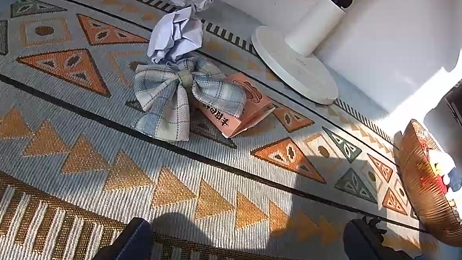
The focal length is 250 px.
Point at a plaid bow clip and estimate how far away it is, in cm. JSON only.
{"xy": [162, 86], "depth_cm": 15.3}
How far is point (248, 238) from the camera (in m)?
0.148
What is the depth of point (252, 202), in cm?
16.5
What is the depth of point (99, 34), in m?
0.171
